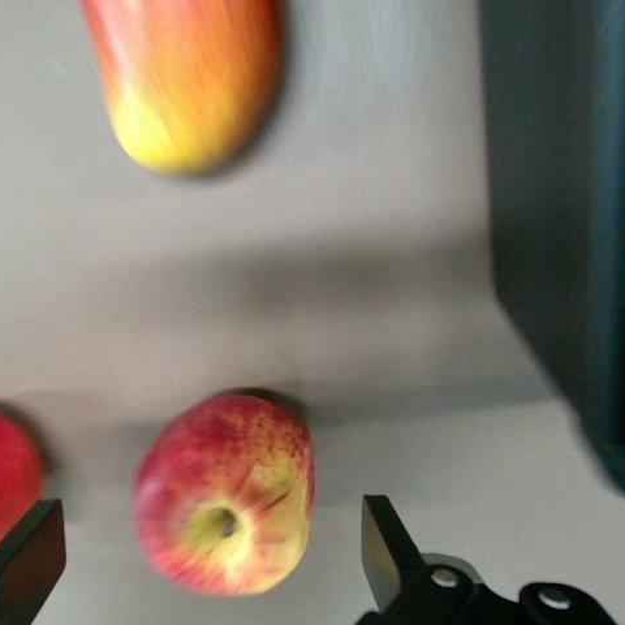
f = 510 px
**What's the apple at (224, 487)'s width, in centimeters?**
About 6.7 cm.

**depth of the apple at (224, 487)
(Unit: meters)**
The camera is 0.176 m from the apple at (224, 487).

